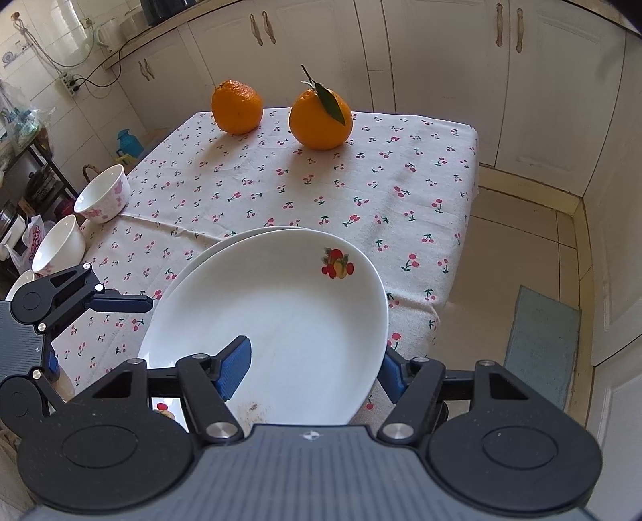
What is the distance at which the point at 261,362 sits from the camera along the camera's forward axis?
167 millimetres

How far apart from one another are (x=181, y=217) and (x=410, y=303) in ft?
0.950

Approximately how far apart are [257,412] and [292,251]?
10.1 cm

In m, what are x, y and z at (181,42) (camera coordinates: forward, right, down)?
(0.958, -0.595, -1.070)

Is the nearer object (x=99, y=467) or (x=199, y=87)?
(x=99, y=467)

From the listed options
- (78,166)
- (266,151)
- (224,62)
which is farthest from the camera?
(78,166)

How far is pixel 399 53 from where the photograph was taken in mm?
720

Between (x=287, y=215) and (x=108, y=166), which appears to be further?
(x=108, y=166)

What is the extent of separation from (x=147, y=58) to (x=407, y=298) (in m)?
1.743

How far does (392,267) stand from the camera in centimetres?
24.5

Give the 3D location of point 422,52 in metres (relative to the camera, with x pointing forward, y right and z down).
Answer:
(0.678, 0.340, -0.682)

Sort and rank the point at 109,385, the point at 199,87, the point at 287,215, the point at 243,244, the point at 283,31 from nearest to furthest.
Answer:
the point at 109,385, the point at 243,244, the point at 287,215, the point at 283,31, the point at 199,87

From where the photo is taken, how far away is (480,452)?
45mm

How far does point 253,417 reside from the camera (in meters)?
0.149

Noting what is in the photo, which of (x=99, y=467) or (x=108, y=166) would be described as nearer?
(x=99, y=467)

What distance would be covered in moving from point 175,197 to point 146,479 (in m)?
0.409

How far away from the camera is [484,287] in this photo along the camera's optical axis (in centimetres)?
77.3

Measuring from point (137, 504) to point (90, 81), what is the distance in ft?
6.875

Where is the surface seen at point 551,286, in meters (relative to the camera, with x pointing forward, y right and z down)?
(0.702, 0.740, 0.034)

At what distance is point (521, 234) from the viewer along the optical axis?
82.6cm

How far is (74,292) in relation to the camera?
19.3cm

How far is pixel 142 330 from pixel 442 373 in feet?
0.914

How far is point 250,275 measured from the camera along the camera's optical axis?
201mm
